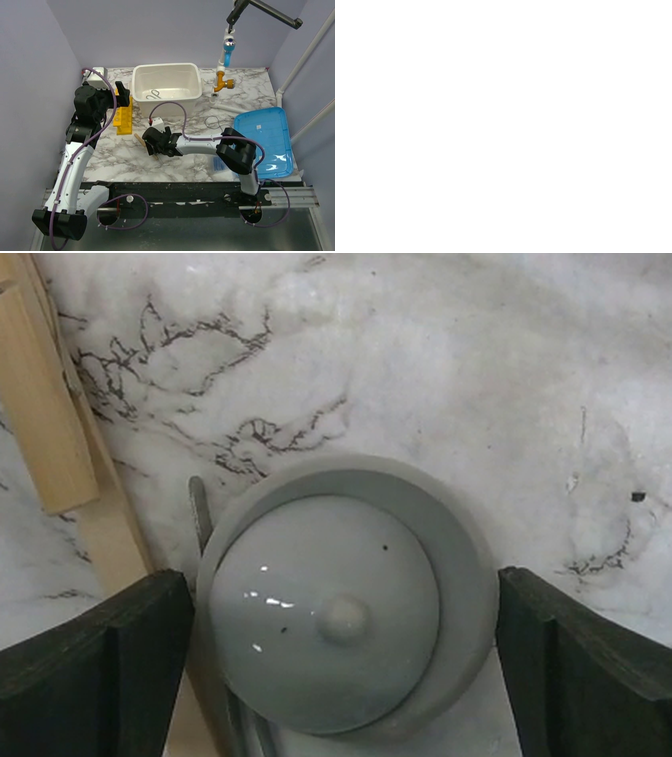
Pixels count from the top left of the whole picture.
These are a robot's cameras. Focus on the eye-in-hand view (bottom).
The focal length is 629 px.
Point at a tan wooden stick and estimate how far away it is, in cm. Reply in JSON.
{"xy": [3, 357], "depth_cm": 13.4}
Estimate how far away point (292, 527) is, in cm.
13.1
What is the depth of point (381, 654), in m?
0.130
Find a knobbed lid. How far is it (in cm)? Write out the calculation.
Position in the image: (339, 617)
Opposite edges: (302, 499), (351, 730)
Size in pixels = sqrt((351 - 302)**2 + (730 - 499)**2) = 236 px
Physical size ~ 5.0 cm
Distance from the camera = focal length * physical size / size in pixels = 629 * 5.0 / 236 = 13.3 cm
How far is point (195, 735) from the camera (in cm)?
15.4
